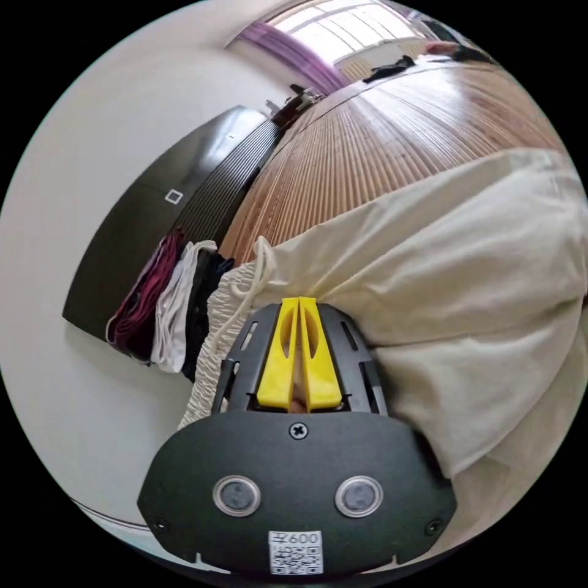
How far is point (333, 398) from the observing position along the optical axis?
0.202ft

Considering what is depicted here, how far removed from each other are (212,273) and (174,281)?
0.410ft

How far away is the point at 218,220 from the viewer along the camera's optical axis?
41.04 inches

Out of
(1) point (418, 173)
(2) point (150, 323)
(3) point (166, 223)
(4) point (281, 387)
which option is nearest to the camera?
(4) point (281, 387)

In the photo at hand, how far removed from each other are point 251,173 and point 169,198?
74.9 centimetres

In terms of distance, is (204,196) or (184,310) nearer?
(184,310)

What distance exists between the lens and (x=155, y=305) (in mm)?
346

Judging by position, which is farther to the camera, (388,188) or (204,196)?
(204,196)

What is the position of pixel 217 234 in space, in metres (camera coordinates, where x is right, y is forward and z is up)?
(-0.531, 1.033, 0.433)

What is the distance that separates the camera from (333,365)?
0.246ft

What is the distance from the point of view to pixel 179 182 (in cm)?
86.3

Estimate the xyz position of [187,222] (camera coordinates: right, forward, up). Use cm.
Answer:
(-69.9, 90.7, 49.7)

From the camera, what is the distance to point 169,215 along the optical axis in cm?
83.4

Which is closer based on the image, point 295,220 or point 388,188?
point 388,188

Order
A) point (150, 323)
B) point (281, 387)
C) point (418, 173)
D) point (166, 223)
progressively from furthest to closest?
point (166, 223) → point (150, 323) → point (418, 173) → point (281, 387)

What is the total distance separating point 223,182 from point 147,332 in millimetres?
1240

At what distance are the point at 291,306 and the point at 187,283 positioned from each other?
0.41 meters

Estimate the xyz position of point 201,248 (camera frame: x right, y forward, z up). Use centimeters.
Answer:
(-27.9, 44.7, 14.9)

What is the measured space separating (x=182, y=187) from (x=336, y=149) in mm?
1092

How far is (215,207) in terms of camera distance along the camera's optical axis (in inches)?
40.78

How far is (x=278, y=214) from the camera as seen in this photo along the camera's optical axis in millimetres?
418

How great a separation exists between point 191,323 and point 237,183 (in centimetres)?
125.3

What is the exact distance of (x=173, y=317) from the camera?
36.5cm
